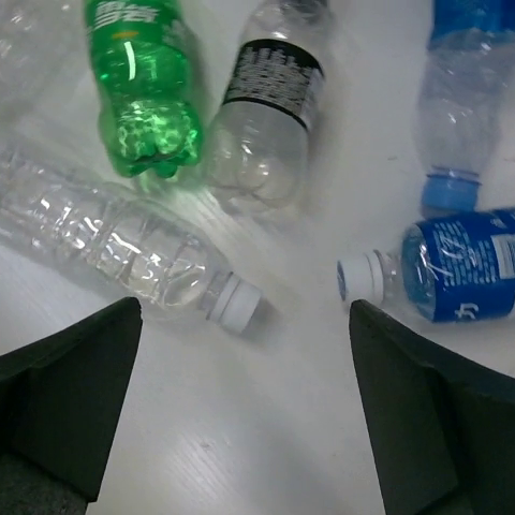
1. Which way is the blue-labelled bottle at (511, 262) from the fingertips, left or right, and how far?
[A] 135 mm to the left
[B] 135 mm to the right
B
2. How far should the end effector advance along its axis to be level with the blue-labelled bottle at (511, 262)?
[A] 115 mm
[B] 498 mm
[C] 55 mm
[D] 240 mm
C
3. How far forward along the gripper's axis does the blue cap sit relative to the gripper's fingertips?
[A] 69 mm
[B] 112 mm
B
4. to reach the blue cap do the jaws go right?
[A] No
[B] Yes
B
